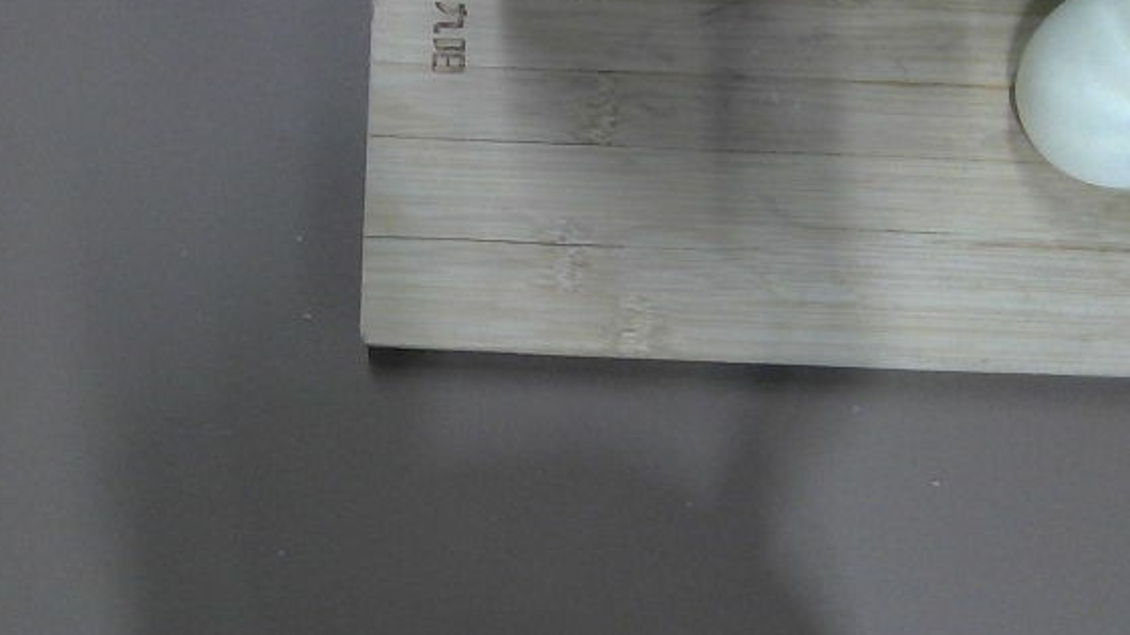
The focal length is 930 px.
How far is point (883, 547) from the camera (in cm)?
29.4
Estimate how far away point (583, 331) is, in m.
0.286
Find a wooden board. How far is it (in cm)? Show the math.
Pixel: (699, 150)
Edge pixels: (373, 58), (1008, 86)
Apparent size = sqrt((1008 - 373)**2 + (86 - 58)**2) = 636 px
Actual size ~ 19.4 cm
Depth = focal length * actual size / apparent size = 930 * 19.4 / 636 = 28.4 cm
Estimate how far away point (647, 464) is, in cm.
29.6
